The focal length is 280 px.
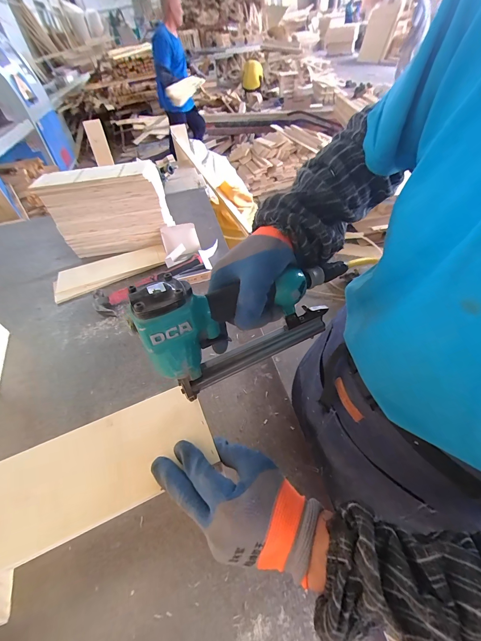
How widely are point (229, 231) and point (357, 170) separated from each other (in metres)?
1.62

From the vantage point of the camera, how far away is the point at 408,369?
26.0 centimetres

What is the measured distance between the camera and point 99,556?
1.365 feet

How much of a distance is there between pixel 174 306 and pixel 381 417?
0.28 m

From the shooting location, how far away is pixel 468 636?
0.20 m

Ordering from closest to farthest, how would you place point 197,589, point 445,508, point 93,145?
point 445,508 → point 197,589 → point 93,145

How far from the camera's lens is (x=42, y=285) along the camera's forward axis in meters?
0.92

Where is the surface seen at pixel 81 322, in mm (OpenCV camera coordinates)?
(-437, 7, 763)

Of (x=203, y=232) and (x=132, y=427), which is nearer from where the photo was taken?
(x=132, y=427)

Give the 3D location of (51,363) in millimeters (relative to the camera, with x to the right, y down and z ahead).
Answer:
(-465, 106, 682)

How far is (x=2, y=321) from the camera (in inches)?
32.12

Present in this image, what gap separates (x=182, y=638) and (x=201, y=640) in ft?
0.08

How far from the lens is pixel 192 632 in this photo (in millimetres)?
355

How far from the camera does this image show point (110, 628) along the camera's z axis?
1.194ft

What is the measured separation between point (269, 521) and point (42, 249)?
1.25 metres

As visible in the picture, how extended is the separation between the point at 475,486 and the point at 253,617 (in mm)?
322

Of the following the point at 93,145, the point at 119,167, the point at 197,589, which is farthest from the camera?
the point at 93,145

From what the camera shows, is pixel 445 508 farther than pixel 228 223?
No

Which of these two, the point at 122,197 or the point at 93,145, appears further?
the point at 93,145

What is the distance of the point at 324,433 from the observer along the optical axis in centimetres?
48.6

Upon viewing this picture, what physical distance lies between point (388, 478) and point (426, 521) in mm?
64

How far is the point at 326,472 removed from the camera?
51.7cm

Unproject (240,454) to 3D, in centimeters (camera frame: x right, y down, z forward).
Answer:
(0.0, 15.1, 31.3)
